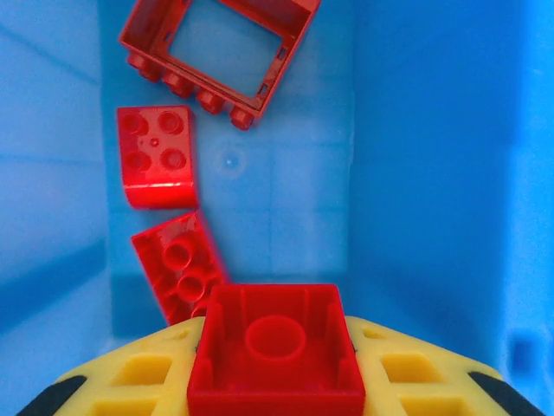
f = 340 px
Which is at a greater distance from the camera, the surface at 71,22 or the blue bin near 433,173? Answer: The surface at 71,22 is the farther one.
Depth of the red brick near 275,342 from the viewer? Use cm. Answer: About 7.0 cm from the camera.
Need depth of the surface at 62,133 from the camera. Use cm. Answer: Somewhere near 12.7 cm.
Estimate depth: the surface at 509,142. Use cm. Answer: Approximately 7.3 cm.
